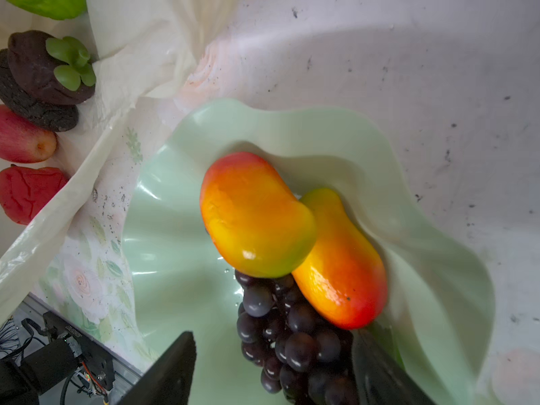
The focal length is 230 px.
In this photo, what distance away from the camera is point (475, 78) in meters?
0.12

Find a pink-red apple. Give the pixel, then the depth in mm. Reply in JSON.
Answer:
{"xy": [12, 135], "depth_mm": 263}

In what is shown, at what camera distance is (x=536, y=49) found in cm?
10.8

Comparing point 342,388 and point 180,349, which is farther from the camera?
point 342,388

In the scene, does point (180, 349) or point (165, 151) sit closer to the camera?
point (180, 349)

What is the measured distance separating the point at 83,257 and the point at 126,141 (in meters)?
0.20

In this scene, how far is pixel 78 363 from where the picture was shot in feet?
1.27

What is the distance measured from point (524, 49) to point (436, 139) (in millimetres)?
48

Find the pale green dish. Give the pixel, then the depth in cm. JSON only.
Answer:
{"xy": [173, 217], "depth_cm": 18.1}

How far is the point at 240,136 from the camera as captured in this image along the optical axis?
126 mm

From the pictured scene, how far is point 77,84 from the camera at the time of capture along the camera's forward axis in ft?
0.73

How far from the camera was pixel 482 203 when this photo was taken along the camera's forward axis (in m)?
0.12

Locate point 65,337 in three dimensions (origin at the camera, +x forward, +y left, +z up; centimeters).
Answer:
(39.5, 36.0, -22.3)

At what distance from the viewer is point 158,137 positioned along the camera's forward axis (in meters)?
0.23

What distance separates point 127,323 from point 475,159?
417mm

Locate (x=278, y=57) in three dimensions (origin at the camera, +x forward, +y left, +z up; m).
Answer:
(0.162, -0.006, 0.093)

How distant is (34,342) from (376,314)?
645 mm

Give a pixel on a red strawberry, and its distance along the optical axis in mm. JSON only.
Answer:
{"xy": [28, 192], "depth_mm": 268}

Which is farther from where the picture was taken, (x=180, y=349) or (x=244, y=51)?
(x=244, y=51)

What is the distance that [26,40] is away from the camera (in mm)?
209
